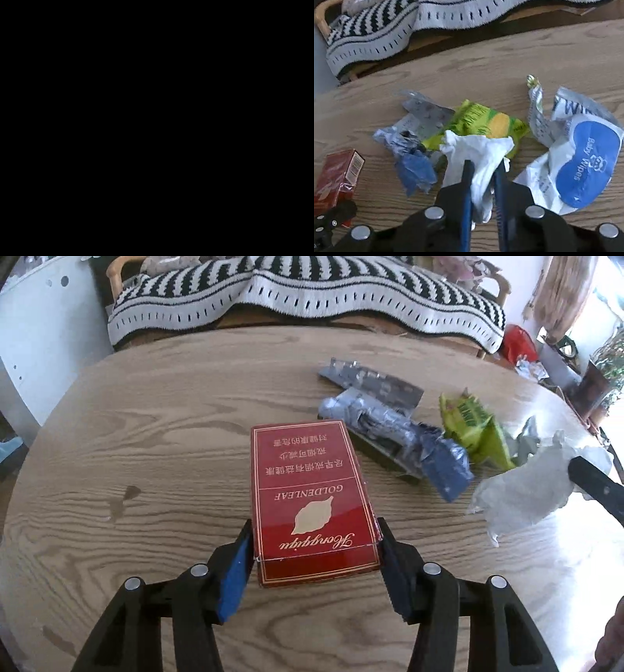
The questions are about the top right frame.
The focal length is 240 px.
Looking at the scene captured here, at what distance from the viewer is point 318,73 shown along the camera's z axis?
1.39 m

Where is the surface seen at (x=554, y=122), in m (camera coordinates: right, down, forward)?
(0.071, -0.002, 0.188)

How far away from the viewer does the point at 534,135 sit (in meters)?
0.24

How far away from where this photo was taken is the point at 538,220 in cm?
7.6

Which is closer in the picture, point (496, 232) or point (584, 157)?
point (584, 157)

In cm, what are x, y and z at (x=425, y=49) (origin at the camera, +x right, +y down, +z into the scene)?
(-17.9, -30.7, 91.5)

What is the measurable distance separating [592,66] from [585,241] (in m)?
0.26

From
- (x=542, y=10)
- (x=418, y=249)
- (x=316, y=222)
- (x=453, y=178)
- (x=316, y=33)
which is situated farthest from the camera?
(x=316, y=33)

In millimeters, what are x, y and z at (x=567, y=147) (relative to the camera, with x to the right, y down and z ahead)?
(68, 16, 154)

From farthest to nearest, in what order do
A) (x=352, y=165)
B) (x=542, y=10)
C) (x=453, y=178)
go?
(x=542, y=10) → (x=352, y=165) → (x=453, y=178)

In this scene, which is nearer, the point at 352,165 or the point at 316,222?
the point at 316,222

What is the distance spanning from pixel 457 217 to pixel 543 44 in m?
0.32

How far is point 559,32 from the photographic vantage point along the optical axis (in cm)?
34.2

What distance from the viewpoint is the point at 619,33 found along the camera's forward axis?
288mm

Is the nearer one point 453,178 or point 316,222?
point 453,178

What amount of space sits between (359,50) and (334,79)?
773 mm

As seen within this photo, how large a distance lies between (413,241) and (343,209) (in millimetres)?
176

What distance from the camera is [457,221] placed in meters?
0.08

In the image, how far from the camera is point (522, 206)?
8.7 centimetres

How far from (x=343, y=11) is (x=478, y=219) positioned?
53.03 inches

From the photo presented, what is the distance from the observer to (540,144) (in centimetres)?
22.7

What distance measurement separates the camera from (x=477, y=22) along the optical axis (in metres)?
0.79

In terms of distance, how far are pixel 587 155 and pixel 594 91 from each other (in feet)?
0.42
